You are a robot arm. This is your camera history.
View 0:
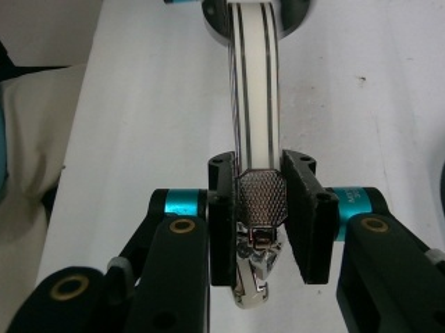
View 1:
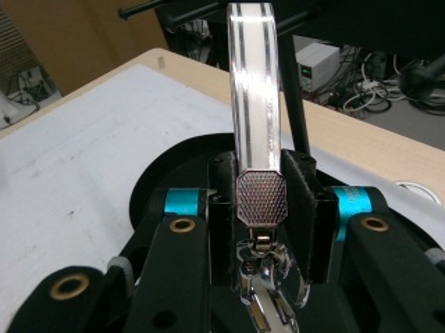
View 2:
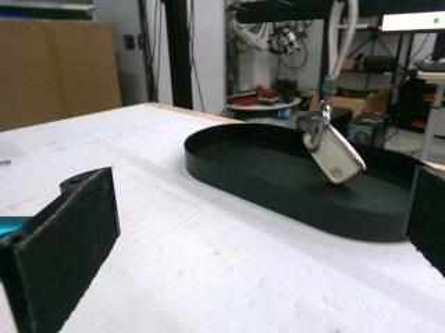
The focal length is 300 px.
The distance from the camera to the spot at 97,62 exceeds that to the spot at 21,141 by 148.3 centimetres.
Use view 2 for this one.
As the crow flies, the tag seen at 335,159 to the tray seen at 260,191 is 9.1 centimetres.
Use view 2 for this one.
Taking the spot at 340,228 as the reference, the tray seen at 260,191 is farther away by 4.3 centimetres.
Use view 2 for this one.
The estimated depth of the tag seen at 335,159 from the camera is 31.4 centimetres.
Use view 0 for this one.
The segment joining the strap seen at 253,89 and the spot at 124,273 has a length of 6.2 centimetres.
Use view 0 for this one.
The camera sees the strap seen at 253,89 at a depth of 9.2 centimetres.
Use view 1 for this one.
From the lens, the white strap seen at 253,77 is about 9.4 centimetres away.
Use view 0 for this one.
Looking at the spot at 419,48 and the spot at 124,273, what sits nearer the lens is the spot at 124,273.
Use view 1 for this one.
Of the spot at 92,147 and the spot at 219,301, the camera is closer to the spot at 219,301.
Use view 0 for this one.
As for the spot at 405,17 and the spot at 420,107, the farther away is the spot at 405,17.
